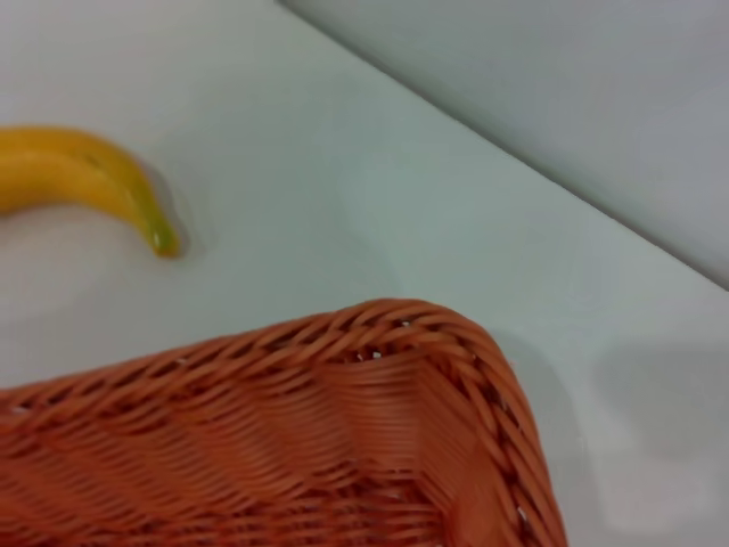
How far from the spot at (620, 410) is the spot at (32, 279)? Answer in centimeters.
27.9
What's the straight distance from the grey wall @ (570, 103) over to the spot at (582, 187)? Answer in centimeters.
5.7
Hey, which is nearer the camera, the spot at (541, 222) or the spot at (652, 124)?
spot at (652, 124)
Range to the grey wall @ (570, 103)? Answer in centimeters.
31.3
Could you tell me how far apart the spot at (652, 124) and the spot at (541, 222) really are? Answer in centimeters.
7.0
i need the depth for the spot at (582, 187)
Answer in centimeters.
35.6
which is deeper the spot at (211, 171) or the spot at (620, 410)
spot at (211, 171)
